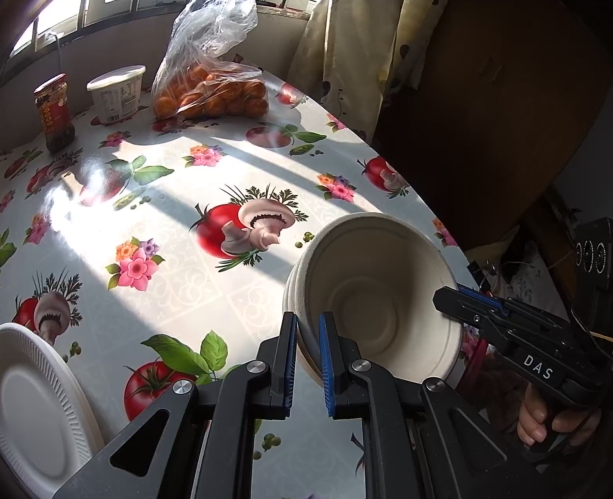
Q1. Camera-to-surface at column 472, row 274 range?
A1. It's about 286 mm away.

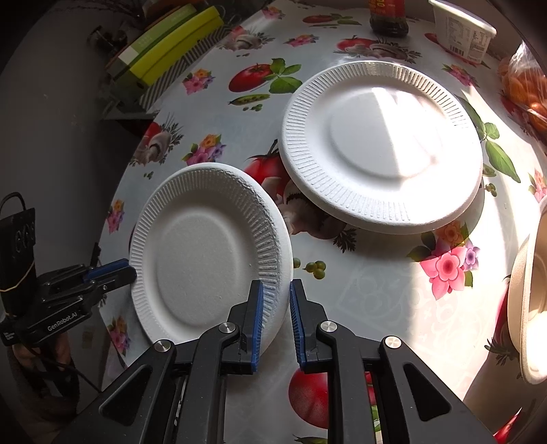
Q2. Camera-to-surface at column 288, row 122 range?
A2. It's about 163 mm away.

